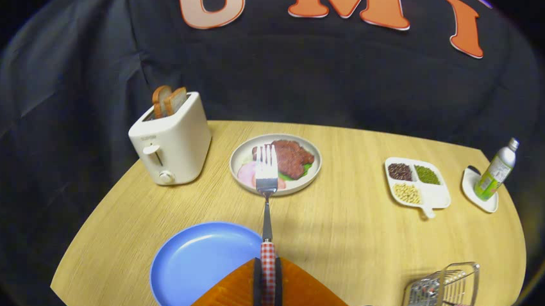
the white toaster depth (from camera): 0.367m.
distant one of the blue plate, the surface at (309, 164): The surface at (309, 164).
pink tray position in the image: Not in view.
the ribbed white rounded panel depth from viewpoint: Not in frame.
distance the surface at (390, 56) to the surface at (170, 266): 0.787m.
